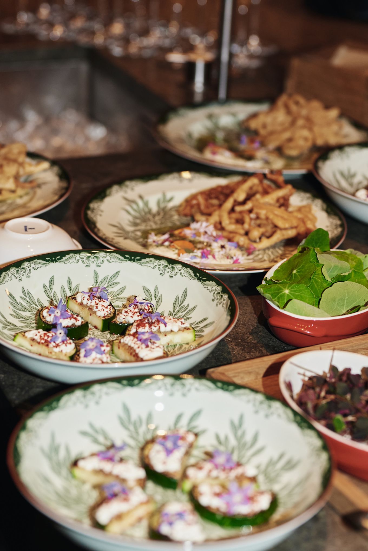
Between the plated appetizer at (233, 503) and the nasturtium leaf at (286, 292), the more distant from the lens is the nasturtium leaf.
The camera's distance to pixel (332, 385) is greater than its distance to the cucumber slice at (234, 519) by 10.9 centimetres.
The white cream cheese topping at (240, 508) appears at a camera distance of 63.5 centimetres.
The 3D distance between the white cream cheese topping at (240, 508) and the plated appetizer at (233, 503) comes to 0.6 centimetres.
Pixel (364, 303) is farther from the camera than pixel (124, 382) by 13.9 centimetres.
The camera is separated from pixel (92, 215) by 108.1 centimetres.
